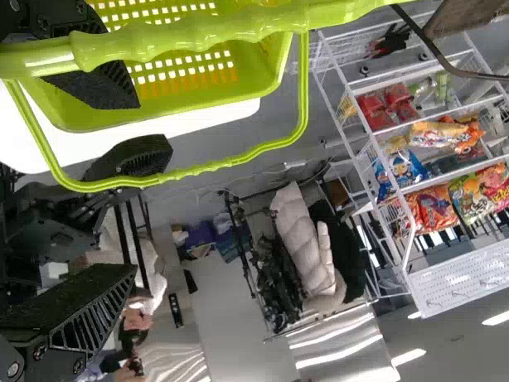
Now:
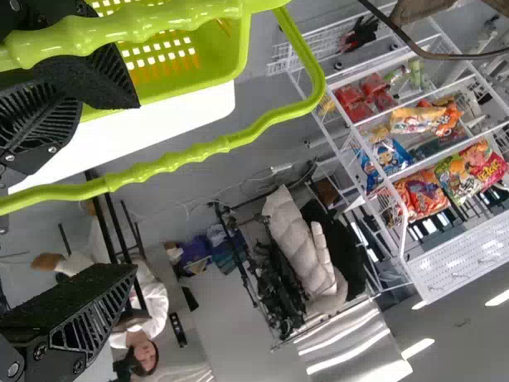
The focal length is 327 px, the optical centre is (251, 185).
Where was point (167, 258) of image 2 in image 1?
[173, 239]
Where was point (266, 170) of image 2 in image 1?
[280, 165]
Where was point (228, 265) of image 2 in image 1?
[230, 253]
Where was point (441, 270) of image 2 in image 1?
[442, 286]
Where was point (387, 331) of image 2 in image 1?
[380, 336]
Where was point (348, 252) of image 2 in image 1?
[351, 257]
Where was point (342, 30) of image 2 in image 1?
[373, 35]
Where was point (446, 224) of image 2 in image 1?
[453, 238]
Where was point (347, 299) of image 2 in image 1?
[344, 301]
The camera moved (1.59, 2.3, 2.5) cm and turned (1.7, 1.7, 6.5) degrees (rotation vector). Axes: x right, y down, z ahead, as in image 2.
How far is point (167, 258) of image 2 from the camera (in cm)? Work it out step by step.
Match in image 1: (173, 239)
Lens distortion: small
With the camera's turn undone = (173, 239) rotated by (-1.7, -1.7, -6.5) degrees = (169, 259)
Disparity in x = 169 - 167 = 2 px, too small to triangulate
Estimated depth: about 376.0 cm
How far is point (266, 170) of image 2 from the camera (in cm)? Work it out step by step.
Match in image 1: (280, 165)
Lens distortion: small
With the camera's turn undone = (280, 165) rotated by (-1.7, -1.7, -6.5) degrees = (268, 172)
Disparity in x = 268 - 266 = 2 px, too small to triangulate
Estimated depth: about 326.0 cm
